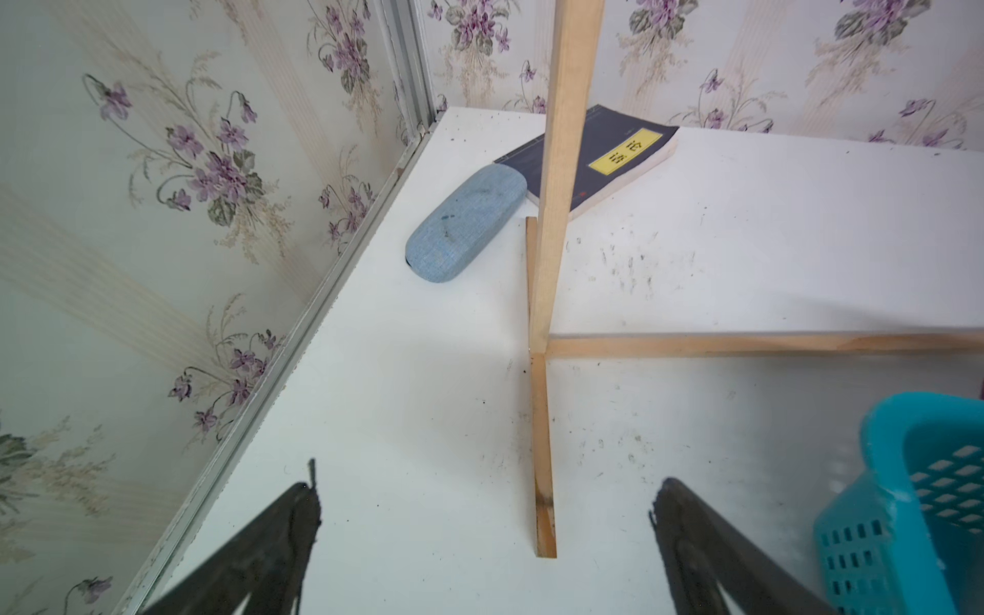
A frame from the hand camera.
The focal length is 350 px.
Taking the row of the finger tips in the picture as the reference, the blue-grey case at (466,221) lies above it.
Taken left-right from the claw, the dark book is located 17.1 centimetres right.
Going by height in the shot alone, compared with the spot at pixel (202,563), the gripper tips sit higher.
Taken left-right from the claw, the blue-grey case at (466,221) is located 2.0 centimetres left.
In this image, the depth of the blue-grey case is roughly 35.2 centimetres.
